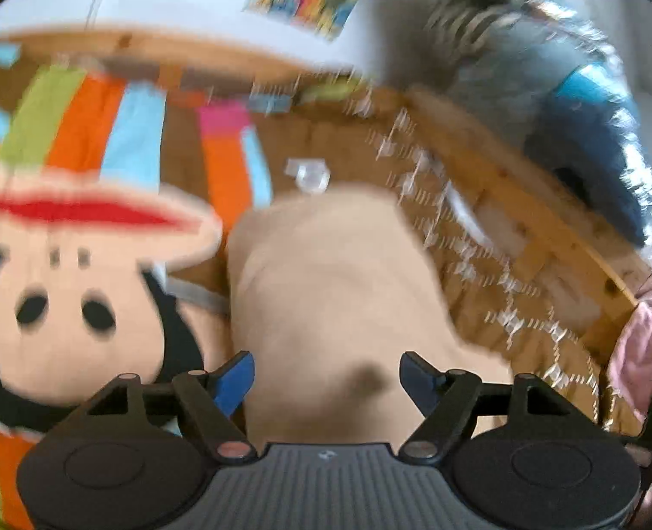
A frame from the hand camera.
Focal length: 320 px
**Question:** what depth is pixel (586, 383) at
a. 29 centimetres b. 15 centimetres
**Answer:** a.

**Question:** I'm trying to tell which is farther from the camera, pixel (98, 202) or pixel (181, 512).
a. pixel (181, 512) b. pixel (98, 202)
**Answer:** b.

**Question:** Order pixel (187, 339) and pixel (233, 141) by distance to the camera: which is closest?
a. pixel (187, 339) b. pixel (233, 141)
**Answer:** a.

